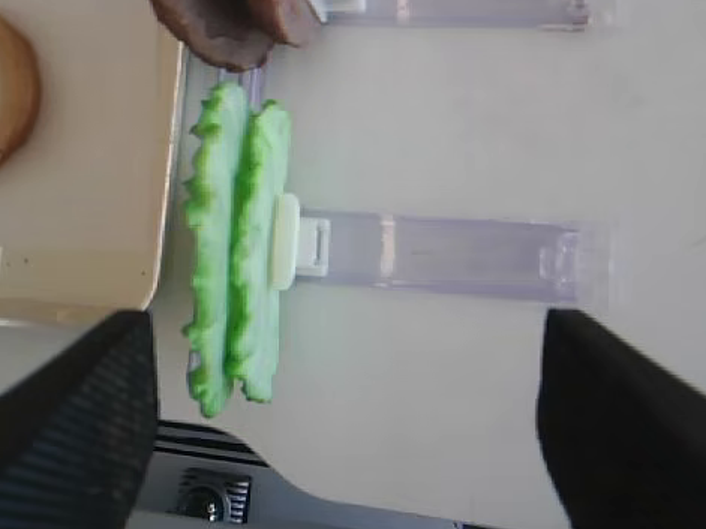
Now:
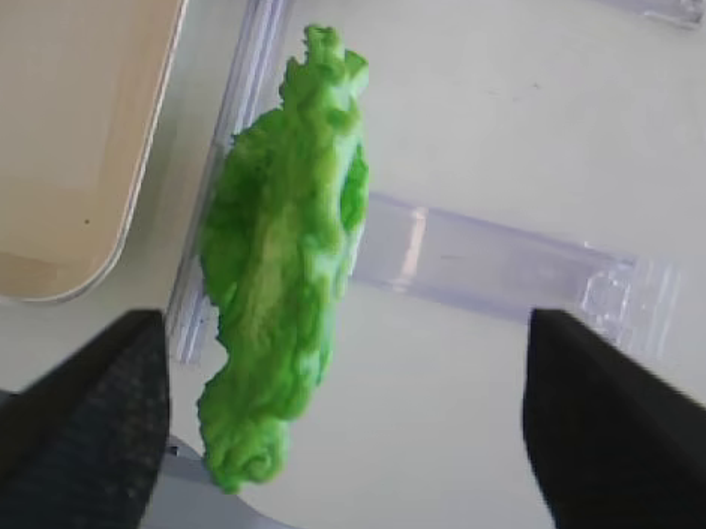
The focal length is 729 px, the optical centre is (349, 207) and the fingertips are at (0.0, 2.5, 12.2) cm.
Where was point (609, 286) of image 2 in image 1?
[560, 253]
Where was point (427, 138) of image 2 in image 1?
[382, 161]
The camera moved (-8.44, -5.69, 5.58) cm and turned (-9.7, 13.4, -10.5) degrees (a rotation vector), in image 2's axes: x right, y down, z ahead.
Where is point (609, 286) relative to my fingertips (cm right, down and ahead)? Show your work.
In image 1: (560, 253)
Lens distortion: small
Without the rotation = (560, 253) rotated by (9.7, -13.4, 10.5) degrees = (384, 151)
Disparity in x = 384 - 609 = -225 px
Pixels from centre = 384 - 349 = 35 px
Depth = (focal length * move right - pixels from centre * move ahead) / disparity = (729 * (-8.44) - 35 * 5.58) / (-225) = (-6152.76 - 195.3) / (-225) = -6348.06 / (-225) = 28.2 cm
Right of the camera = (x - centre x) * depth / focal length = (609 - 349) * 28.2 / 729 = 10.1 cm
Down from the camera = (y - centre y) * depth / focal length = (286 - 207) * 28.2 / 729 = 3.1 cm
From the fingertips = (right, down, depth) - fingertips = (10.1, 3.1, 28.2) - (0.0, 2.5, 12.2) = (10.1, 0.6, 16.0) cm
Is that point where the fingertips would close? no
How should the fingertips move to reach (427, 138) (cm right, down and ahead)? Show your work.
In image 1: (382, 161)
Lens distortion: small
Without the rotation = (382, 161) rotated by (9.7, -13.4, 10.5) degrees = (229, 24)
Disparity in x = 229 - 427 = -198 px
Pixels from centre = 229 - 349 = -120 px
Depth = (focal length * move right - pixels from centre * move ahead) / disparity = (729 * (-8.44) - (-120) * 5.58) / (-198) = (-6152.76 - (-669.6)) / (-198) = -5483.16 / (-198) = 27.7 cm
Right of the camera = (x - centre x) * depth / focal length = (427 - 349) * 27.7 / 729 = 3.0 cm
Down from the camera = (y - centre y) * depth / focal length = (138 - 207) * 27.7 / 729 = -2.6 cm
From the fingertips = (right, down, depth) - fingertips = (3.0, -2.6, 27.7) - (0.0, 2.5, 12.2) = (3.0, -5.1, 15.5) cm
Is that point where the fingertips would close? no
